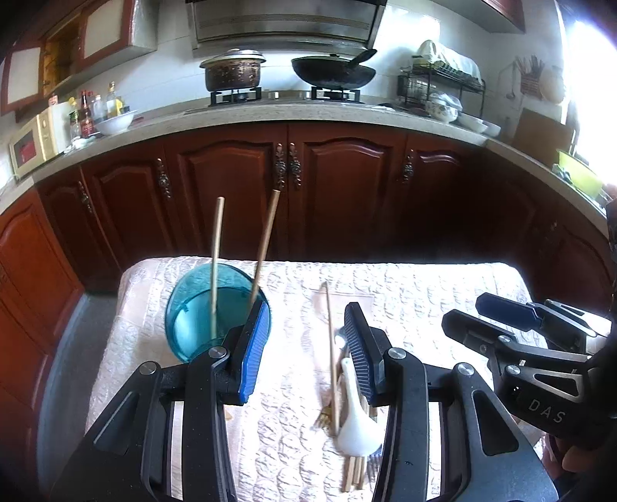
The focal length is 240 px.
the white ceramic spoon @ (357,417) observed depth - 253 mm
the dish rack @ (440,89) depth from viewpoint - 942 mm
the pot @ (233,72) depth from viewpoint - 624 mm
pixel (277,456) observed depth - 209 mm
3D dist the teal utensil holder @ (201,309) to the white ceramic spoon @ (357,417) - 247 mm
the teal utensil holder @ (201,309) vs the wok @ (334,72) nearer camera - The teal utensil holder
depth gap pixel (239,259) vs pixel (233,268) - 660 mm
